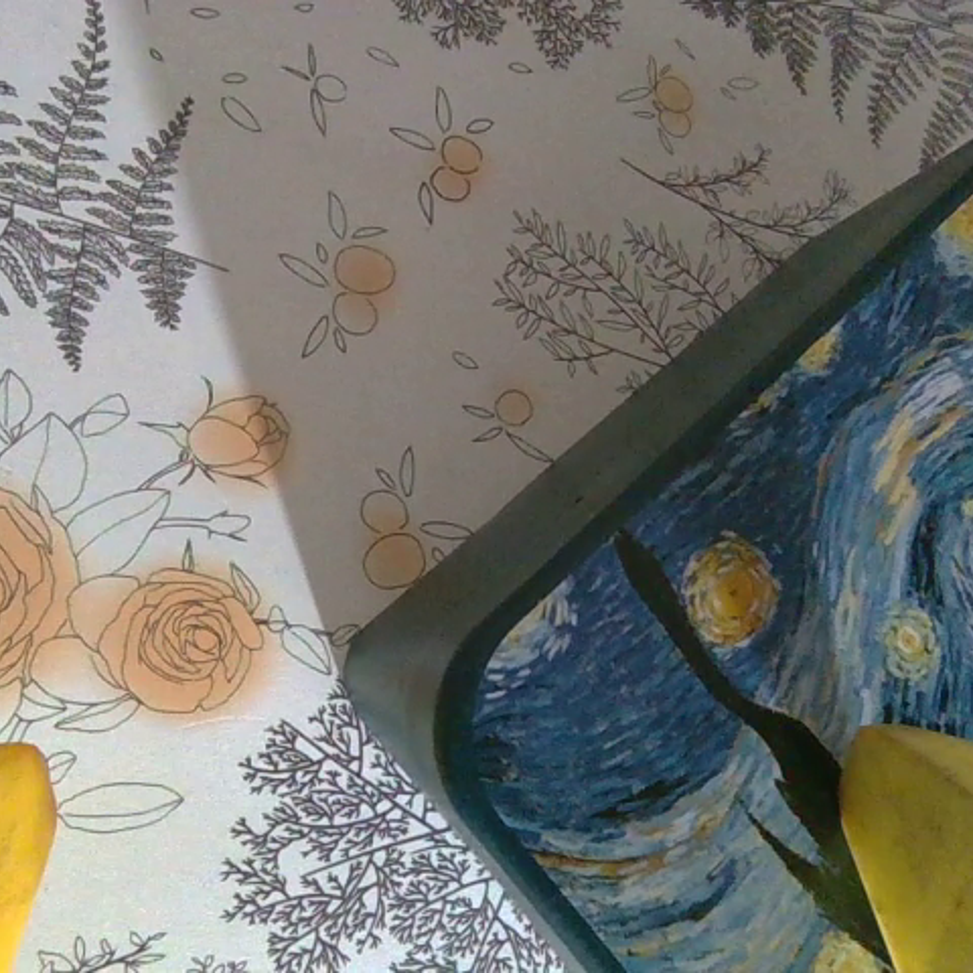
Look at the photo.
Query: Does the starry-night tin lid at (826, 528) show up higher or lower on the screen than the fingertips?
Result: Higher
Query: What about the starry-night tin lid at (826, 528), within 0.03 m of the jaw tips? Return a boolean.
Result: False
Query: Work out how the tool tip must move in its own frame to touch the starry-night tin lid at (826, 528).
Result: 0.048 m right, 0.024 m up, 0.017 m forward
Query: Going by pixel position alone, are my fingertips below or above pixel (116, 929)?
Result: Above
